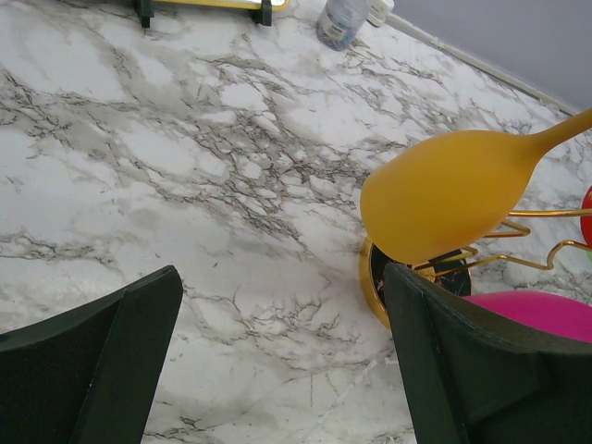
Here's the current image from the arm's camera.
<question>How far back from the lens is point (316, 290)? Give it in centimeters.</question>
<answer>39.5 centimeters</answer>
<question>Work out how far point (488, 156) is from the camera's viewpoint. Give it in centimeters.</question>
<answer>20.2 centimeters</answer>
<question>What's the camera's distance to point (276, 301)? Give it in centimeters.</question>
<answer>37.4 centimeters</answer>
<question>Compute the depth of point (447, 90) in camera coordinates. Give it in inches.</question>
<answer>23.7 inches</answer>
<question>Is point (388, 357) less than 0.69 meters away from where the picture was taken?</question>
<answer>yes</answer>
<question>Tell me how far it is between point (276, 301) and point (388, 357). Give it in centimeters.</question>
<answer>14.4 centimeters</answer>
